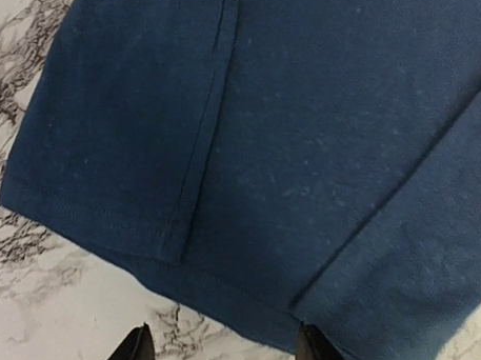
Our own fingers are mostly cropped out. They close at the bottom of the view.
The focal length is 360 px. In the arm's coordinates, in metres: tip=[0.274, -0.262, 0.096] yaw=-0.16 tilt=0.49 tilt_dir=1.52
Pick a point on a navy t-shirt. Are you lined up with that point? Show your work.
Navy t-shirt: pixel (288, 120)
Spot straight below the gripper: (234, 272)
Error right in the picture ≈ 0.028 m
Error up in the picture ≈ 0.075 m
Picture right, in the arm's axes = (cos(yaw), sin(yaw)) = (cos(-0.16), sin(-0.16)) = (0.987, -0.159)
Picture up, in the arm's axes = (-sin(yaw), cos(yaw)) = (0.159, 0.987)
Move = error right × picture right + error up × picture up = 0.028 × (0.987, -0.159) + 0.075 × (0.159, 0.987) = (0.040, 0.070) m
New position = tip + move = (0.274, -0.262) + (0.040, 0.070) = (0.314, -0.192) m
Distance to move = √(0.040² + 0.070²) = 0.081 m
Lined up (within 0.02 m)? 0.081 ≥ 0.02, so no
